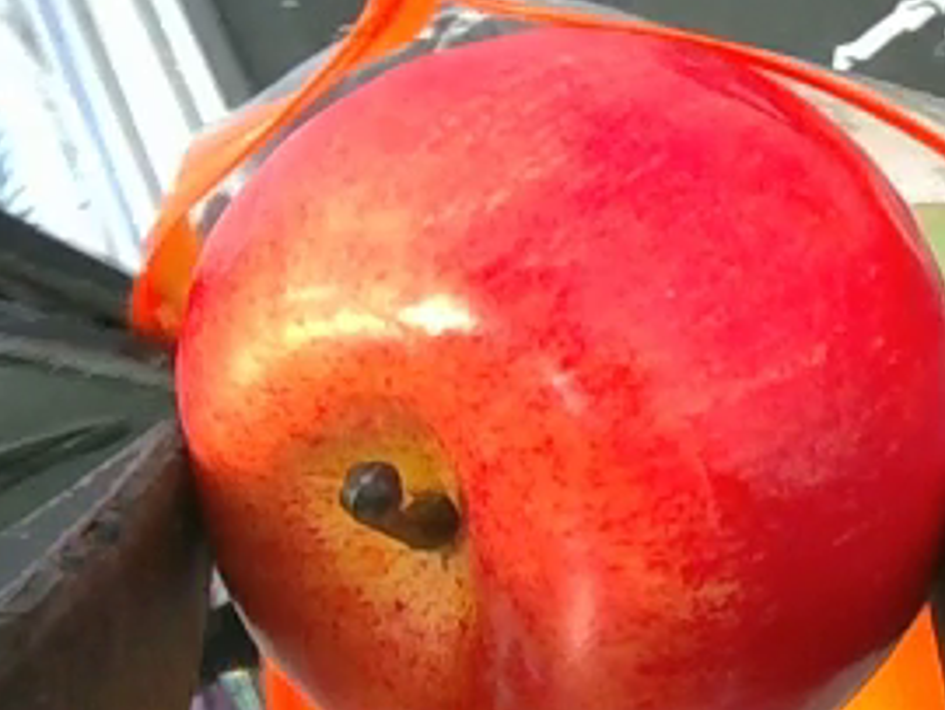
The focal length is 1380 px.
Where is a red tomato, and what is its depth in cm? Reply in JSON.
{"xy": [568, 372], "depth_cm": 10.5}
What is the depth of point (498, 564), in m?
0.109
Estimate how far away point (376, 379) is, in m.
0.110
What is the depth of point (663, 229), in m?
0.109
